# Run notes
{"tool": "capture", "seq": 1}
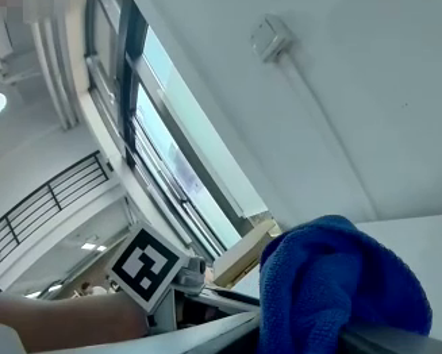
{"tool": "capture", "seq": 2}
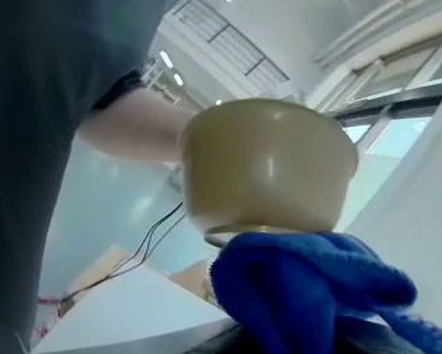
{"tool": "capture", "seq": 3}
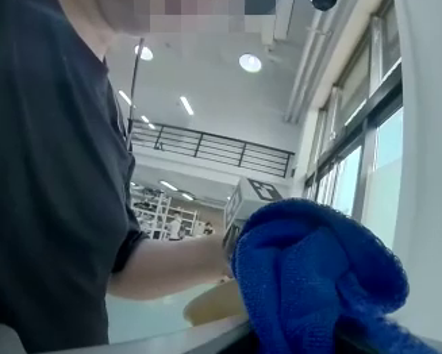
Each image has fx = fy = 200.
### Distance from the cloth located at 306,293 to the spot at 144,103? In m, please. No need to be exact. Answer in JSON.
{"answer_m": 7.01}

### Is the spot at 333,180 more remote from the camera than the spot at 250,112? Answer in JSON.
{"answer": false}

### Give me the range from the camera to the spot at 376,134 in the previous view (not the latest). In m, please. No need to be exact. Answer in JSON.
{"answer_m": 1.48}

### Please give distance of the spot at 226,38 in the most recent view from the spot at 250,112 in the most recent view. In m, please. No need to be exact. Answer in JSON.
{"answer_m": 1.98}

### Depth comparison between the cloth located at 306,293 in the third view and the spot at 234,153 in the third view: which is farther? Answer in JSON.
{"answer": "spot at 234,153 in the third view"}

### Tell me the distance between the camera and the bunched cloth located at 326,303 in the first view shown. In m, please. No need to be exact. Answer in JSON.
{"answer_m": 0.07}

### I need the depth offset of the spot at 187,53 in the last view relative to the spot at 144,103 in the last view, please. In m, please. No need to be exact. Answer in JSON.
{"answer_m": -1.08}

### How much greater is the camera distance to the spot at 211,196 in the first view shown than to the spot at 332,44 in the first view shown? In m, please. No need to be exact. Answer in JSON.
{"answer_m": 1.43}

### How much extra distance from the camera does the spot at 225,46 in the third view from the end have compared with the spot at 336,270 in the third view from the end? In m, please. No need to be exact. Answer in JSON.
{"answer_m": 0.51}

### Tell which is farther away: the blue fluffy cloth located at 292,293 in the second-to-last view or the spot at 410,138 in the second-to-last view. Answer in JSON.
{"answer": "spot at 410,138 in the second-to-last view"}

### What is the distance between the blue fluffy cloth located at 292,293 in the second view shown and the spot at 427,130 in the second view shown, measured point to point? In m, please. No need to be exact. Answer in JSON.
{"answer_m": 0.98}

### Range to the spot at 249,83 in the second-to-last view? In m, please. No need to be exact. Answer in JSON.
{"answer_m": 4.92}

